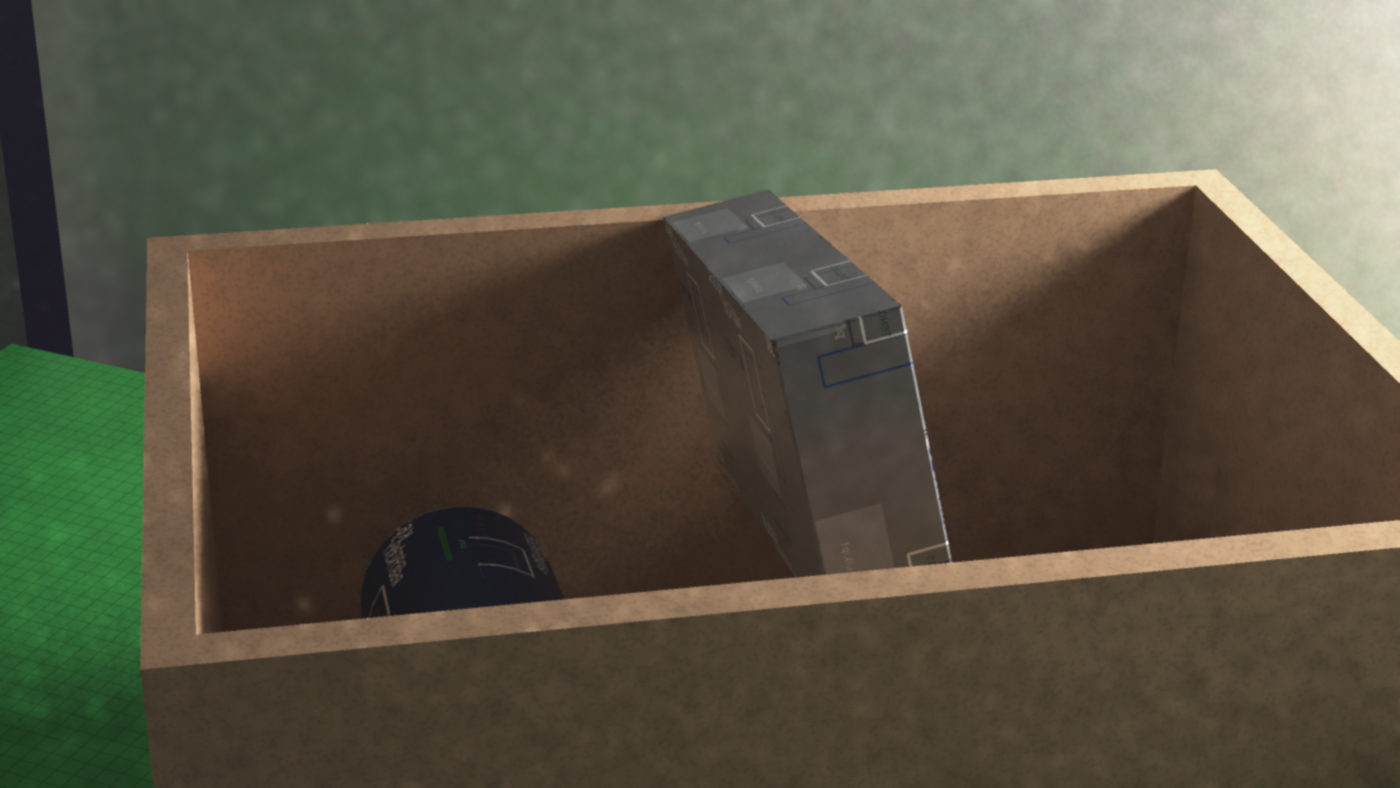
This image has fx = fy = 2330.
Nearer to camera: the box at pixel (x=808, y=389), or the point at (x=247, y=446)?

the box at pixel (x=808, y=389)

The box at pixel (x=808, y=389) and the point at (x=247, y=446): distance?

approx. 9.7 inches

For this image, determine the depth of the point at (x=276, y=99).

approx. 45.8 inches

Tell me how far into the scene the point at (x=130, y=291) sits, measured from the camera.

approx. 49.3 inches

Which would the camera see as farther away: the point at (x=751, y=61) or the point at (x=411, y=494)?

the point at (x=751, y=61)

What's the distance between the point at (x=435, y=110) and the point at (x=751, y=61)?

approx. 6.7 inches

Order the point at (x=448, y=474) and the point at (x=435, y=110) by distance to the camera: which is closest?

the point at (x=448, y=474)

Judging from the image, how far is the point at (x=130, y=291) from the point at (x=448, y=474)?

approx. 19.1 inches

